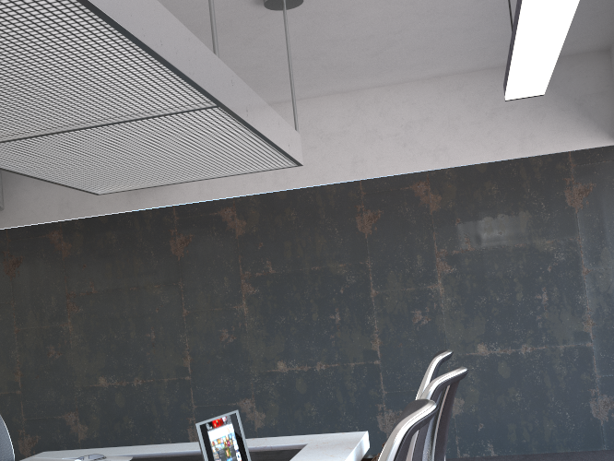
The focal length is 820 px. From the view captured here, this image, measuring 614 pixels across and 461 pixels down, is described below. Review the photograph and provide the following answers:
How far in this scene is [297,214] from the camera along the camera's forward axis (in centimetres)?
756

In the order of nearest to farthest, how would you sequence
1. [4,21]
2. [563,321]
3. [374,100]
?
1. [4,21]
2. [563,321]
3. [374,100]

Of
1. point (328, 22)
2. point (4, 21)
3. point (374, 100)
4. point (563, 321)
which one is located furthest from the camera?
point (374, 100)

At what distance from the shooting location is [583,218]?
7.08m

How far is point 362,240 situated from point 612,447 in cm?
274

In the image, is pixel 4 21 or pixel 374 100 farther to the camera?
pixel 374 100

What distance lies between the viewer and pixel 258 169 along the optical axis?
16.5 ft

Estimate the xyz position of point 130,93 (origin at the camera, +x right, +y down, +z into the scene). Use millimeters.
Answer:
(-680, -526, 3151)

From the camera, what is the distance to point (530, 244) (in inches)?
281

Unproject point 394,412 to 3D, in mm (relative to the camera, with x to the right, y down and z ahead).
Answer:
(775, 1623, 7253)

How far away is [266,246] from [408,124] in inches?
66.8

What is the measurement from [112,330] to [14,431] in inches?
57.8

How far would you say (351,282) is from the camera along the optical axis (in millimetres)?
7415

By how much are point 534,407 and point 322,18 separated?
375 centimetres

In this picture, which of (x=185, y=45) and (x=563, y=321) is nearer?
(x=185, y=45)

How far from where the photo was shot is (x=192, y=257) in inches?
304

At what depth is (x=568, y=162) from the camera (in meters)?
7.14

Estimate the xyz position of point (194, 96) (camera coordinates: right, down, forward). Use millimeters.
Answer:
(-450, -537, 3293)

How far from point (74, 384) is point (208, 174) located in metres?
3.74

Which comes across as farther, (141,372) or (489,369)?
(141,372)

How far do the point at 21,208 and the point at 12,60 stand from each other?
582cm

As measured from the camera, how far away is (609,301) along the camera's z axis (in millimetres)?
6985

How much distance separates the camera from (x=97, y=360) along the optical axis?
7.83m
